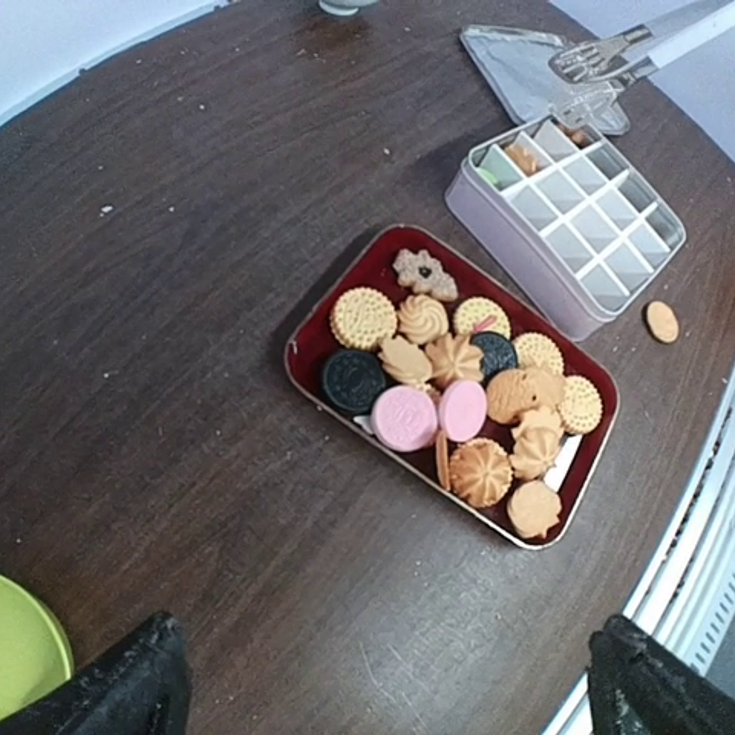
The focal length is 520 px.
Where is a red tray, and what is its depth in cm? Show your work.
Pixel: (311, 345)
Endpoints: (331, 288), (589, 475)
Span in the image = √((589 − 331)² + (475 − 288)²) = 319 px
True span ≈ 24.1 cm
Depth = focal length × true span ÷ span in the image = 520 × 24.1 ÷ 319 = 39.3 cm
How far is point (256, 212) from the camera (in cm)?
39.0
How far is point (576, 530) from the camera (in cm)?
37.4
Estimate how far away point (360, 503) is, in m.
0.341
